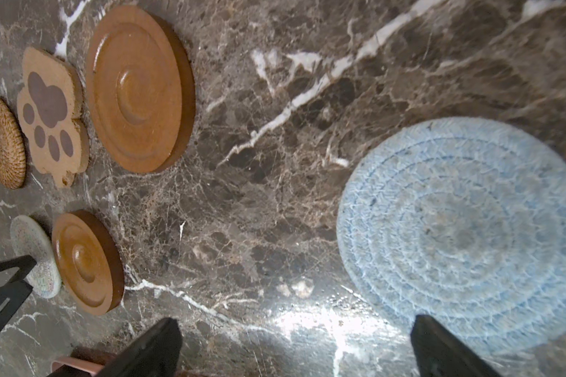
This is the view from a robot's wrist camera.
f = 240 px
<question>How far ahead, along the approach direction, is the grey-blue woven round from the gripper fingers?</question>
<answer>Approximately 2.8 centimeters.</answer>
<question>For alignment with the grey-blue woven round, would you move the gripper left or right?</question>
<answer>Right.</answer>
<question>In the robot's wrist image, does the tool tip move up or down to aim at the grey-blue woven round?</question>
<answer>Shift up.</answer>
